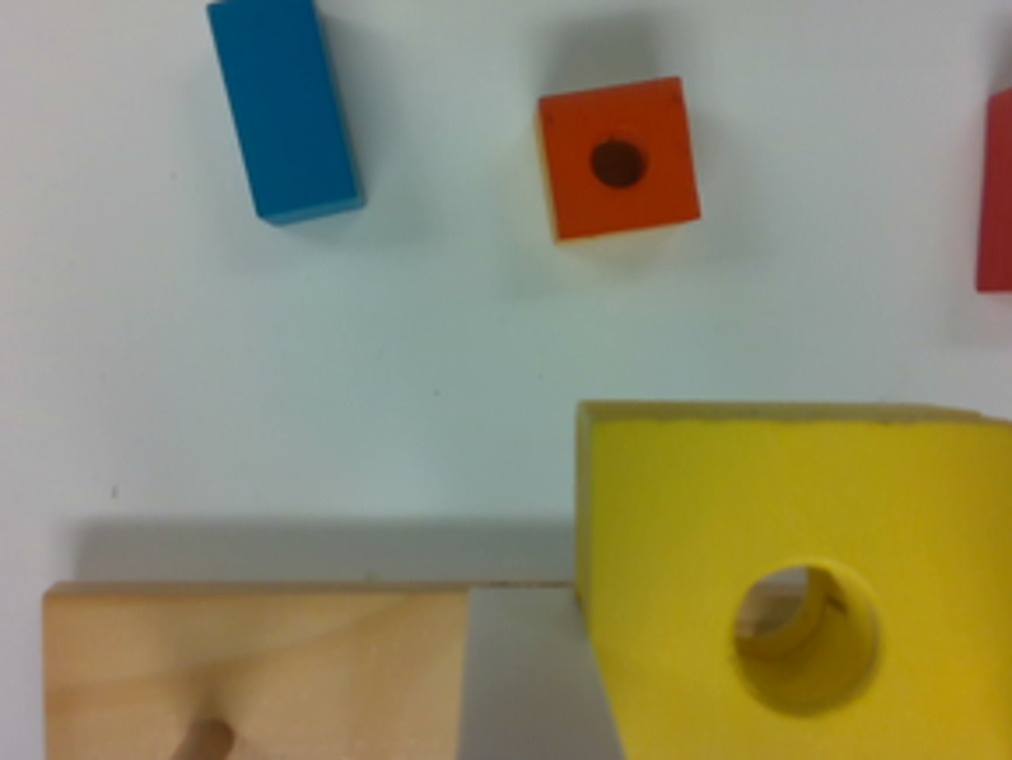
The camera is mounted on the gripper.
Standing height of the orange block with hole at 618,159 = 3.0 cm
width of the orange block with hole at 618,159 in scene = 4.0 cm
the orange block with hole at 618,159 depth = 31.7 cm
